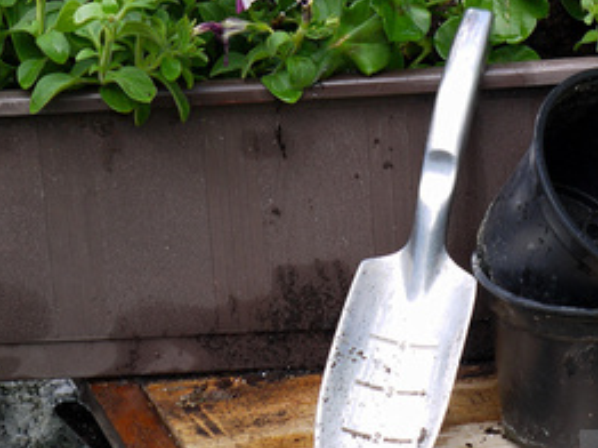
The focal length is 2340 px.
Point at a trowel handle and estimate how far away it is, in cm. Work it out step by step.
Pixel: (448, 136)
Endpoints: (421, 264), (475, 10)
Span in pixels = √((475 − 421)² + (264 − 10)²) = 260 px
Physical span ≈ 13.9 cm
Distance = focal length × physical span / span in pixels = 2340 × 13.9 / 260 = 125.1 cm
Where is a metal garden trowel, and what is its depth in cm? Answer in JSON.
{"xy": [400, 325], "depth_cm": 126.3}
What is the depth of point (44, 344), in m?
1.345
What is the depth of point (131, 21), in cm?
124.5
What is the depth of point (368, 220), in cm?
132.5
